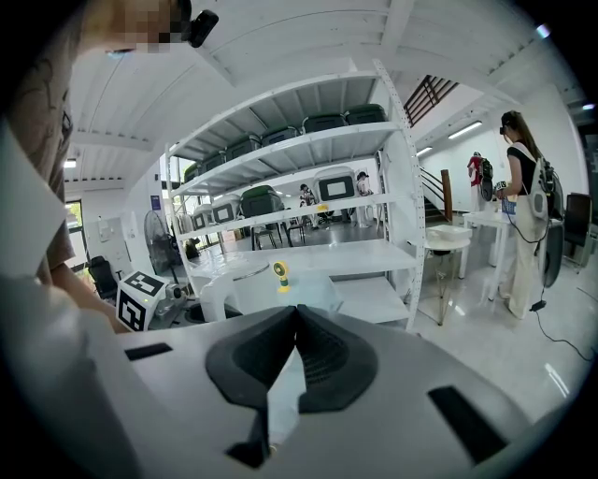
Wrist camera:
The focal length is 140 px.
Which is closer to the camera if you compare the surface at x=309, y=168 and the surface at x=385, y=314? The surface at x=385, y=314 is in front.
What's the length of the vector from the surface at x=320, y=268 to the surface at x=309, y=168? That's roughly 1.021m.
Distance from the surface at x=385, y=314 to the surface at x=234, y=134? Best guess: 2.066m.
